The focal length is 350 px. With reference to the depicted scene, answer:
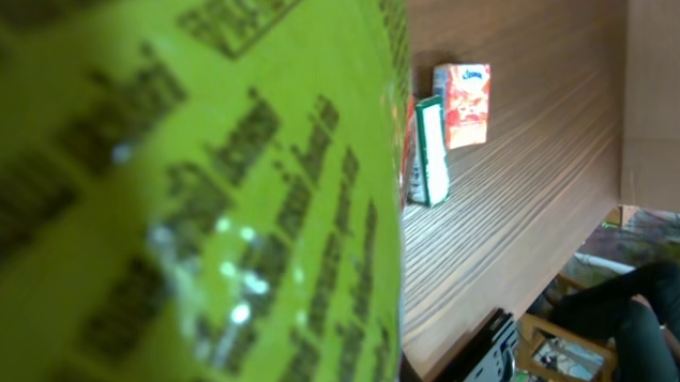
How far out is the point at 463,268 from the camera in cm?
40.9

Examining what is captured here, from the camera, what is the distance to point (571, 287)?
1.45 m

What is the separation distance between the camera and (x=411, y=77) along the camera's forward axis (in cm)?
30.7

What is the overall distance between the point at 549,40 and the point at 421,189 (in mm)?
285

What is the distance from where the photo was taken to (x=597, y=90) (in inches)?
20.38

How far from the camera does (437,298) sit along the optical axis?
391mm

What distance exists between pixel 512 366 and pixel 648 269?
4.189ft

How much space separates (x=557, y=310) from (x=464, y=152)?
4.379 feet

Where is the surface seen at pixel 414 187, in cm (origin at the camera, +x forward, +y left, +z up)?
(30.7, -6.6, 0.3)

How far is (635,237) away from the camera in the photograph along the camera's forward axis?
1.79 meters

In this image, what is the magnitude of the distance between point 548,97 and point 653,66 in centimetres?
22.5

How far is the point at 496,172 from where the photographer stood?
16.13 inches

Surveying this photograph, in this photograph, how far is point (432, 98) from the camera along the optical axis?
0.917 feet

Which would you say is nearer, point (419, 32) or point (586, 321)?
point (419, 32)

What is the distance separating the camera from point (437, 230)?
36.8cm

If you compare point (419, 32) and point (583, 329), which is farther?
point (583, 329)

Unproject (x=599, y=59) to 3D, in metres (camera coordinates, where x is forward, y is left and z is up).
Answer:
(0.503, -0.378, 0.192)

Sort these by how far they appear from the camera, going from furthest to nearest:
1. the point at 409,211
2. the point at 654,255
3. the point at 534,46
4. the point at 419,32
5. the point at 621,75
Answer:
the point at 654,255
the point at 621,75
the point at 534,46
the point at 409,211
the point at 419,32

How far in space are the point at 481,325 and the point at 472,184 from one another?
0.20 meters

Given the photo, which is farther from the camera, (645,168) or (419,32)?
(645,168)

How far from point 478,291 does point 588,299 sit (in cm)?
120.2

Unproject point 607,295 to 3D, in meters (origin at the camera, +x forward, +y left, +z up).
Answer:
(1.299, -1.012, -0.397)

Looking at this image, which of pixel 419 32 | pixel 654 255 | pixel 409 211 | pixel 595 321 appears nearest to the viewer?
pixel 419 32
